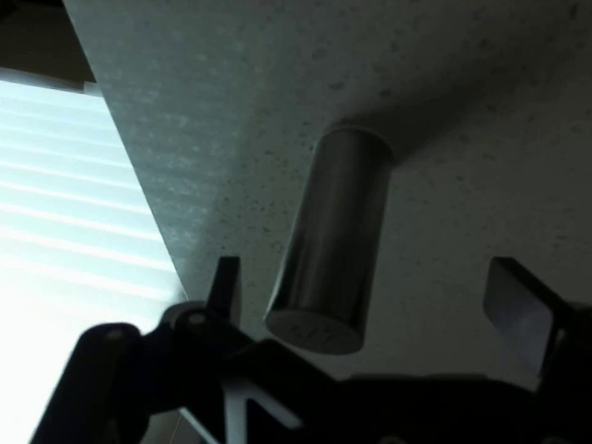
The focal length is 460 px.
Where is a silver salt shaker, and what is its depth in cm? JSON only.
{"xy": [337, 238], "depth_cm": 15.2}
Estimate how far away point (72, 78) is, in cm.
107.3
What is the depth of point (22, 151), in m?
0.923
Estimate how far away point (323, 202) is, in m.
0.163
